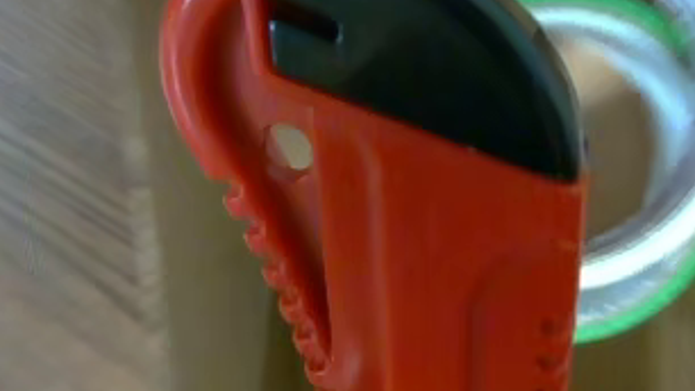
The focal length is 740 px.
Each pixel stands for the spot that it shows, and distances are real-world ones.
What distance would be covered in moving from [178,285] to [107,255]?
0.024 meters

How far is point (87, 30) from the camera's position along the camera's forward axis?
0.244 m

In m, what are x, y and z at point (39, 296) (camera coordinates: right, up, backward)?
(-0.100, -0.034, -0.257)

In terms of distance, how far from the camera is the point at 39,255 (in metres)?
0.255

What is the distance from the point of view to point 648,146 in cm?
22.4

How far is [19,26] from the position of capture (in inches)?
9.70

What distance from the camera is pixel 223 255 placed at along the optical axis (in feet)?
0.809

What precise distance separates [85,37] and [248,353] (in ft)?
0.366

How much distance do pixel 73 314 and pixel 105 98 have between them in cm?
7.2

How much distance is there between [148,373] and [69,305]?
0.034m

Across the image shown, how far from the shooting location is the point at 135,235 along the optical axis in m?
0.250

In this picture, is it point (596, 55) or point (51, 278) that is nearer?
point (596, 55)

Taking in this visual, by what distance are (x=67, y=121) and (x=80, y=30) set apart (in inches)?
1.12

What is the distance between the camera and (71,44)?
24.5 centimetres

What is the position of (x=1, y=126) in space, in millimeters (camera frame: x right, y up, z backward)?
(-108, 21, -251)

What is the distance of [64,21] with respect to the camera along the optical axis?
0.244 meters

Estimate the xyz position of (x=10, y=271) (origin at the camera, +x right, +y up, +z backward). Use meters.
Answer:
(-0.109, -0.026, -0.257)

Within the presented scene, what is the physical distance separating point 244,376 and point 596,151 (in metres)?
0.138

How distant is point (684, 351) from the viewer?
0.752 ft
